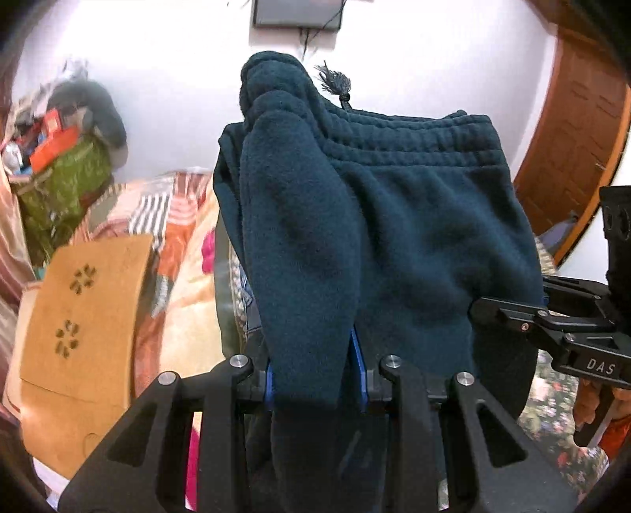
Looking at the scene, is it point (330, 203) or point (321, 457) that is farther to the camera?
point (330, 203)

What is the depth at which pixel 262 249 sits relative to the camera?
0.288 ft

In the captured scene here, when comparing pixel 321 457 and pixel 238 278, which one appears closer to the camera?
pixel 321 457

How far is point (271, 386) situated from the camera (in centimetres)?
6.9

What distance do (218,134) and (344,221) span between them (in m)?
1.263

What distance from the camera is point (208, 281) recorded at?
1.120ft

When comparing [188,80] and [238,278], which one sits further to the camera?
[188,80]

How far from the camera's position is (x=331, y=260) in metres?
0.087

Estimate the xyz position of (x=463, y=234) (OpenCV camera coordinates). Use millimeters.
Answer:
(91, -13, 130)

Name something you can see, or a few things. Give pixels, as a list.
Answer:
- wooden door [572,130]
- tan cloth [83,324]

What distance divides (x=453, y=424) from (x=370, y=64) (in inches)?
54.43

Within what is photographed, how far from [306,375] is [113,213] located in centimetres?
70.6

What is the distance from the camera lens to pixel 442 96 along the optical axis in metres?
1.111

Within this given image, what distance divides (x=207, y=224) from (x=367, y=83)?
114.1 centimetres

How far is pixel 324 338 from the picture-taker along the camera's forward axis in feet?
0.259

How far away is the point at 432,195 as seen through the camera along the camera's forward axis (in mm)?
138

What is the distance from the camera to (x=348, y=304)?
85 mm

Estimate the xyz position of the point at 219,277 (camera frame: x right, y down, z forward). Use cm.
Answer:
(-14.4, 3.2, 33.7)
